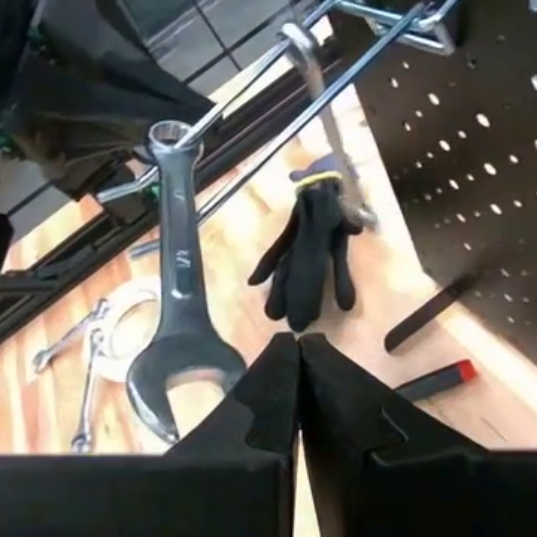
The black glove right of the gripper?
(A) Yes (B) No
A
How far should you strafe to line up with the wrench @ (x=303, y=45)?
right: 0.6 cm
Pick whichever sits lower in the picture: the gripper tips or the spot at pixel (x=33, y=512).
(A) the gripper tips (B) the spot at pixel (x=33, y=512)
B
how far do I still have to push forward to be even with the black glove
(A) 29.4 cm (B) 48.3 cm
A
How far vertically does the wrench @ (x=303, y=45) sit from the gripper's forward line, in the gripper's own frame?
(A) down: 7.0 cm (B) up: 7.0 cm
B
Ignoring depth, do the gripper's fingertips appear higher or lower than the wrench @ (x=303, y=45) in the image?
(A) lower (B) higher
A
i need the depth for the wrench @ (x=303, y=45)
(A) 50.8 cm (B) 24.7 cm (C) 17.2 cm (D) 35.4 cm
C
